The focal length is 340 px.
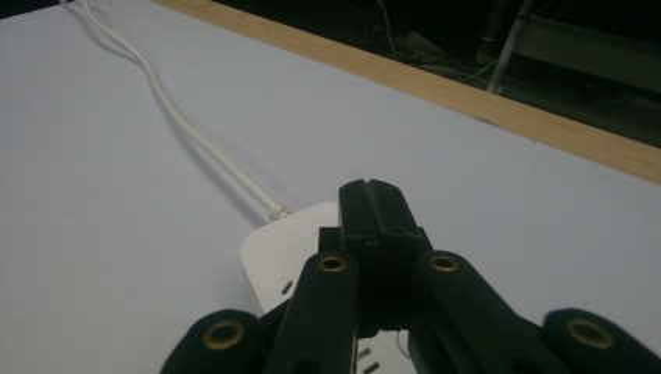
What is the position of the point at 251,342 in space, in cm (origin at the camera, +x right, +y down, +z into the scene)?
(-1.3, 2.6, 5.6)

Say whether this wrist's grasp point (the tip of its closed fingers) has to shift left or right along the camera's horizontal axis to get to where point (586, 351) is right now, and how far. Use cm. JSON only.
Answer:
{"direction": "right", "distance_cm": 3.0}

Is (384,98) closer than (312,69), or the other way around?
(384,98)

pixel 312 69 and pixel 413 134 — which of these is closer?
pixel 413 134

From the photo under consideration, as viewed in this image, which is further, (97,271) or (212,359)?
(97,271)

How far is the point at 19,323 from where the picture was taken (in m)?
0.169

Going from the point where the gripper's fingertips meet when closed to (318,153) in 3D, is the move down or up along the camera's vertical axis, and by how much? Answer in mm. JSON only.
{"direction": "up", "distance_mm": 33}

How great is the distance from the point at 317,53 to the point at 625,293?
0.357 metres

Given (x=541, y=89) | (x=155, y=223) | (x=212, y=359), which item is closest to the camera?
(x=212, y=359)

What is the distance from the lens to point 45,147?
0.258 meters

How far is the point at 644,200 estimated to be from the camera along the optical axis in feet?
0.831

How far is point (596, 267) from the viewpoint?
0.689ft

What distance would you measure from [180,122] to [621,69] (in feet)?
4.475

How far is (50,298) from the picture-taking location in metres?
0.178

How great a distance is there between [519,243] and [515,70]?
5.422 feet

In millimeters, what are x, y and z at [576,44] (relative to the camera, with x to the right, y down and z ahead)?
(833, -482, 1138)

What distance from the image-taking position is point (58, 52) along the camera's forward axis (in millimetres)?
363

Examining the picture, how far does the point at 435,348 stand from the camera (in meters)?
0.065

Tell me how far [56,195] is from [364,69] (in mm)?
307

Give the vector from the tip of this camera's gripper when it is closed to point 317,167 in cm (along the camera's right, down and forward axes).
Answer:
(-1.9, -2.1, 14.7)

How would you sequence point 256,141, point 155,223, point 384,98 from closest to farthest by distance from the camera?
point 155,223 < point 256,141 < point 384,98

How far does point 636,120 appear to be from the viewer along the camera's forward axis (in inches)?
56.33

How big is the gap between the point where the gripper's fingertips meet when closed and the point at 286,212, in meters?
0.094

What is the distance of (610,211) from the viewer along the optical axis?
244 millimetres

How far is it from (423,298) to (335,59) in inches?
14.48

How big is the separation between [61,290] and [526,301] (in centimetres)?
25.6

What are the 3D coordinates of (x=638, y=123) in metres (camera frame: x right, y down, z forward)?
(1.301, -0.265, 1.420)
